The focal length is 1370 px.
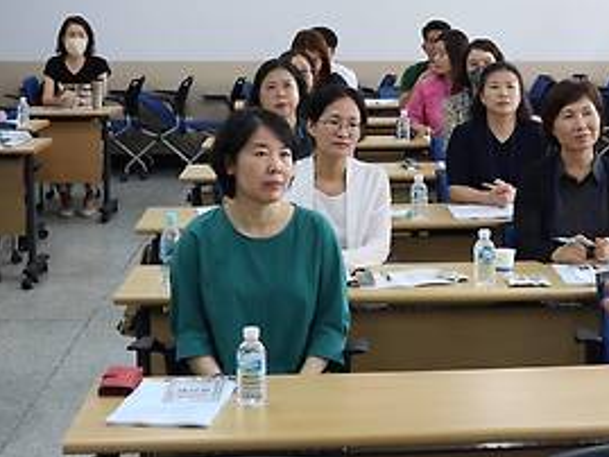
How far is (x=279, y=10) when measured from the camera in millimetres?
13739

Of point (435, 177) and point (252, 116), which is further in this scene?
point (435, 177)

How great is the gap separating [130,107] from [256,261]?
8978mm

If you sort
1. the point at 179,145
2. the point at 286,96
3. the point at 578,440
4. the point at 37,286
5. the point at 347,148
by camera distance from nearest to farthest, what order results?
the point at 578,440
the point at 347,148
the point at 286,96
the point at 37,286
the point at 179,145

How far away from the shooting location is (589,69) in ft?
45.5

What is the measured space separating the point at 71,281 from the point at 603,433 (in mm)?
5726

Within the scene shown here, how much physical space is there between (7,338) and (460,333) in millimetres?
3134

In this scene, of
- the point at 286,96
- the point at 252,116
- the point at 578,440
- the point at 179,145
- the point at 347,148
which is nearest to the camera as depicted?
the point at 578,440

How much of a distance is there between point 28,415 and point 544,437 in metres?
3.23

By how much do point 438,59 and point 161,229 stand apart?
3.85 m

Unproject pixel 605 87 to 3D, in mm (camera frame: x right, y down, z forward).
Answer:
(3006, -1414, 13435)

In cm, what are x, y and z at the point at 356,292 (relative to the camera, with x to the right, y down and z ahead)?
(18, 22, 468)

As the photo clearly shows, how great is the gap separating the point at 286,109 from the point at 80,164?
162 inches

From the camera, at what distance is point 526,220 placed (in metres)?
5.35

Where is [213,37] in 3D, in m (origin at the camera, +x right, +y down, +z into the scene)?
(-0.90, -1.92, 13.79)

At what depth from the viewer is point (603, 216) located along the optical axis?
5.31m

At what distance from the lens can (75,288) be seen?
27.2 ft

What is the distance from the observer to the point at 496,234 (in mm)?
6028

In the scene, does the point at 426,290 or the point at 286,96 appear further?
the point at 286,96

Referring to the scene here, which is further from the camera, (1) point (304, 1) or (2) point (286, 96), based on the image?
(1) point (304, 1)

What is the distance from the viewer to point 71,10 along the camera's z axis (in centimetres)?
1379

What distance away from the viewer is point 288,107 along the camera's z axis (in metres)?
6.64

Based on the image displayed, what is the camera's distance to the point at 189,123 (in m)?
13.2
